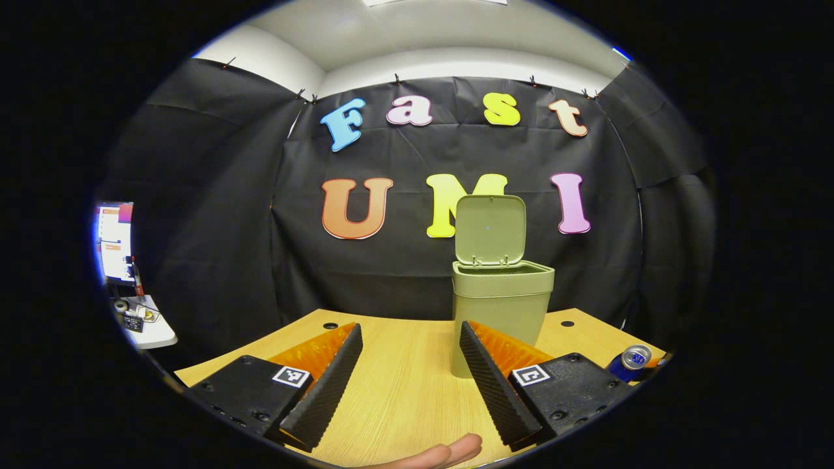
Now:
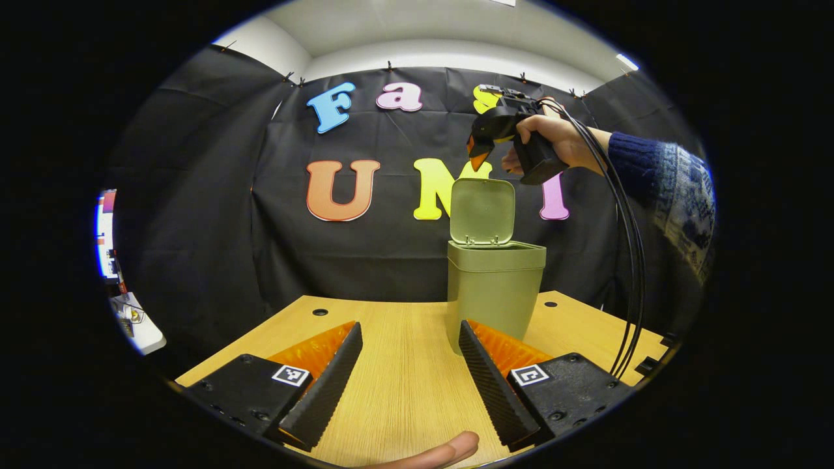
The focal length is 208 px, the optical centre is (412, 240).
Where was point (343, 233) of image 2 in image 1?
[357, 251]
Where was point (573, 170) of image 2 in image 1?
[593, 178]
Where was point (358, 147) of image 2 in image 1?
[371, 164]
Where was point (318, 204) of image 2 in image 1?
[333, 222]
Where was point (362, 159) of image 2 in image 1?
[375, 177]
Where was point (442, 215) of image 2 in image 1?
[454, 233]
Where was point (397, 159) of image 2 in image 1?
[410, 175]
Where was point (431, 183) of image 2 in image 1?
[444, 199]
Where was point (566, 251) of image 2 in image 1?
[587, 265]
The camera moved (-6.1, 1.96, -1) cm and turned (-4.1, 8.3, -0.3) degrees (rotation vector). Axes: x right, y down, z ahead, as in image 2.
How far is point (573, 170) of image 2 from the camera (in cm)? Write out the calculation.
In image 1: (593, 178)
Lens distortion: too large to triangulate
Estimated depth: about 75.5 cm
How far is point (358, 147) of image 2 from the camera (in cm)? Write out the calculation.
In image 1: (371, 164)
Lens distortion: too large to triangulate
Estimated depth: about 75.4 cm
